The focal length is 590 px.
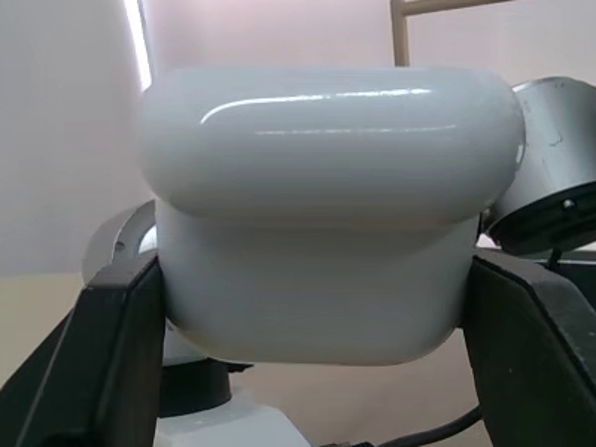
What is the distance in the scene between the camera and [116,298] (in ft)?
0.26

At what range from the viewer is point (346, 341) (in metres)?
0.10

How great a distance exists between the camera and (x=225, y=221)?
0.275 ft

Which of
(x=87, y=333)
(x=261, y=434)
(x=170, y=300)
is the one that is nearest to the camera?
(x=87, y=333)

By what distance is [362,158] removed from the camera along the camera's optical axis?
7.5cm

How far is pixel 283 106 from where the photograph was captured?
0.08m

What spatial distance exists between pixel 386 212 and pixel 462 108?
0.053ft

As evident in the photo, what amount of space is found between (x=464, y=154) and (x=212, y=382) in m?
0.18

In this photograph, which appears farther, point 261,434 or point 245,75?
point 261,434

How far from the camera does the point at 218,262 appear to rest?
9.0 cm

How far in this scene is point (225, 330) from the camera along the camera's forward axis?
95 millimetres

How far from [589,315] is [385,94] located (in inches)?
1.45

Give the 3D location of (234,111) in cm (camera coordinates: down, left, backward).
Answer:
(-1.5, 0.8, -7.6)

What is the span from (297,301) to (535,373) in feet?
0.12

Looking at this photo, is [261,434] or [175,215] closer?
[175,215]

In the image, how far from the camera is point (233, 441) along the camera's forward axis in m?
0.21

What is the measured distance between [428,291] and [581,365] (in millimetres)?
29

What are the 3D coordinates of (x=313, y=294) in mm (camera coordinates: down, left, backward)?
(11, -2, -92)

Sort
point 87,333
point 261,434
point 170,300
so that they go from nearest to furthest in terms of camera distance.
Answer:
point 87,333 → point 170,300 → point 261,434

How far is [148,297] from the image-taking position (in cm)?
8.7

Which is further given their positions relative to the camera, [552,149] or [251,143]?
[552,149]

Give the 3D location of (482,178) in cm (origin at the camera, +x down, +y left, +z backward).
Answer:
(-0.6, -2.3, -7.7)
